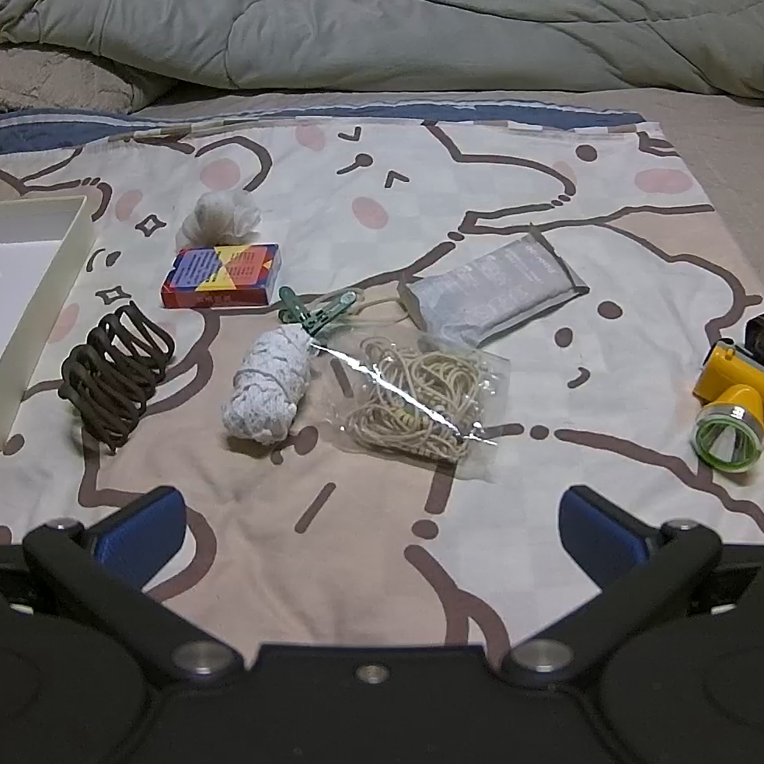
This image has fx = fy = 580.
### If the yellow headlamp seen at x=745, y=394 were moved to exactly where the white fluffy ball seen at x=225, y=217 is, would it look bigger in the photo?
no

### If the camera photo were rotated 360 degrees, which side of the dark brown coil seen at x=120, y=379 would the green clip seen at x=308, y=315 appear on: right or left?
right

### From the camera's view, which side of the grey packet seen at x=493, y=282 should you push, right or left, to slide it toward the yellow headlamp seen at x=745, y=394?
left

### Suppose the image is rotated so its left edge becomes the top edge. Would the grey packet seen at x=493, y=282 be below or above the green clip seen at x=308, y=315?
below

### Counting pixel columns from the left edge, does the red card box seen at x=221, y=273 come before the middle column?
yes

